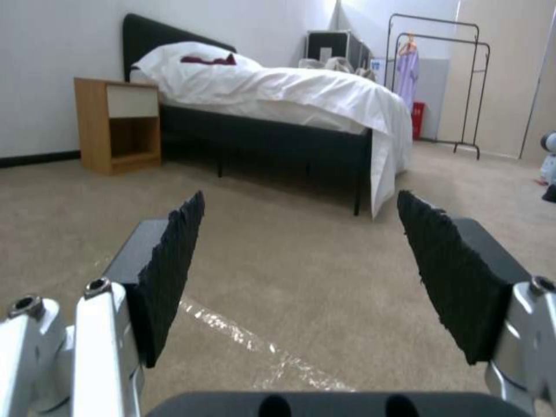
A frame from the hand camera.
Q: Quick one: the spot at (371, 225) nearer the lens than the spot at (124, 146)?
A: Yep.
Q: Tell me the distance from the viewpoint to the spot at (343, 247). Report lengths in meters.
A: 1.19 meters.
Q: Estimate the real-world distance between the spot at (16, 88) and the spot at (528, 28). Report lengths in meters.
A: 6.25 meters.
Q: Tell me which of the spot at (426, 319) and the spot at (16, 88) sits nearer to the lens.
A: The spot at (426, 319).
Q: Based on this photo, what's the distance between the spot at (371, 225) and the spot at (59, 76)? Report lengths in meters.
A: 2.12 meters.
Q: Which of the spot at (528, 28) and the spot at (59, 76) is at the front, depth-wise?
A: The spot at (59, 76).
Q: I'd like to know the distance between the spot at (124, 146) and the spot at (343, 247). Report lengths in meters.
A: 1.74 meters.
